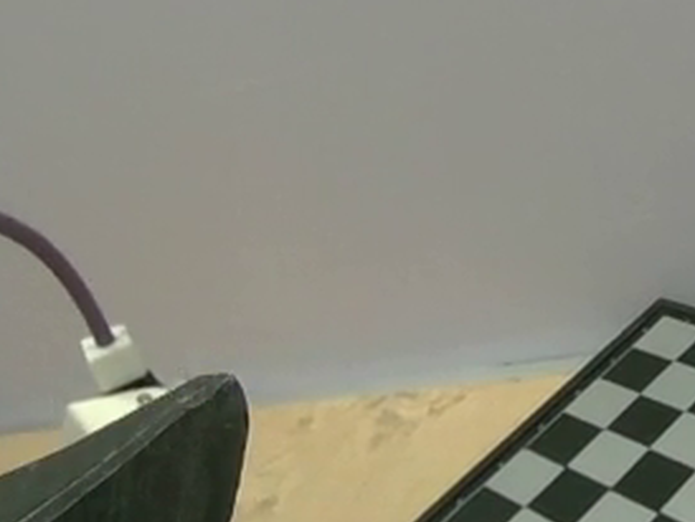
* **the surface at (x=290, y=338) farther than the surface at (x=615, y=254) by (inches):** 5.1
* **farther from lens, the surface at (x=571, y=305) or the surface at (x=528, y=454):** surface at (x=571, y=305)
* **distance camera to the surface at (x=513, y=373) (inches):** 27.9
* **viewer distance to the surface at (x=305, y=89) (inches):** 26.3
* **distance between the surface at (x=305, y=89) and the surface at (x=513, y=373) (inches):** 9.6
* **est. distance the surface at (x=389, y=495) to the surface at (x=528, y=454) (inches):** 4.0
* **line length the surface at (x=571, y=305) to the surface at (x=615, y=254) (inches):** 2.1
